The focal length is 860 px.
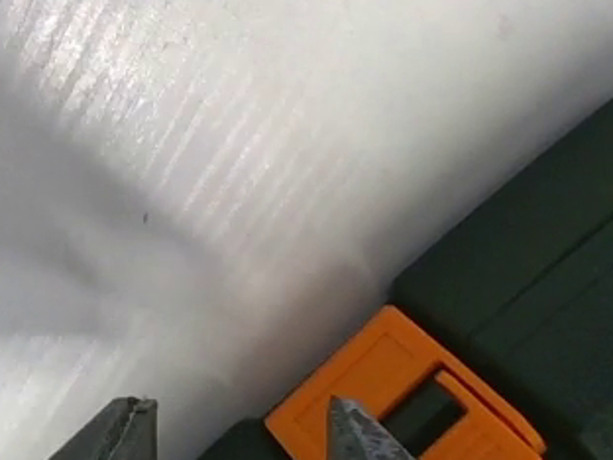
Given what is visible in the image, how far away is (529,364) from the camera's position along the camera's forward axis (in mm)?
155

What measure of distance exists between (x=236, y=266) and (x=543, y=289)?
5.8 cm

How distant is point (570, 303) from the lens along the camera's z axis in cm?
16.1

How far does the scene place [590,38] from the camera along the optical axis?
0.622 feet

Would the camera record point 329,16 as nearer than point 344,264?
Yes

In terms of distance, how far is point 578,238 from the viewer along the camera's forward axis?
16.9 cm

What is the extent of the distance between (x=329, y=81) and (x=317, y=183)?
1.9 cm

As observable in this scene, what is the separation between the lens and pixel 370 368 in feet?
0.536

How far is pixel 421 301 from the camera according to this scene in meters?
0.171

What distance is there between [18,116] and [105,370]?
0.050m

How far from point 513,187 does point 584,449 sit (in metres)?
0.062

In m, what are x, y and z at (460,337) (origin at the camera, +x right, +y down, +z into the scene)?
(0.028, 0.021, 0.163)

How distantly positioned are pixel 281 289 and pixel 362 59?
0.046 metres

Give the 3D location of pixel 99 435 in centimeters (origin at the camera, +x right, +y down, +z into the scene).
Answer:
(-3.0, 2.9, 11.5)

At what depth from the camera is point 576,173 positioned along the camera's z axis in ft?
0.592

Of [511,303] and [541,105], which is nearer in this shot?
[511,303]

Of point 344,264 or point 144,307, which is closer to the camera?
point 144,307

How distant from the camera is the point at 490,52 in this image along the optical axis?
0.174 meters

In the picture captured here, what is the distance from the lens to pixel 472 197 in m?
0.187

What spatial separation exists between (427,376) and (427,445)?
14mm

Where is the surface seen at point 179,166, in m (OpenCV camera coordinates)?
(-0.022, -0.010, 0.145)
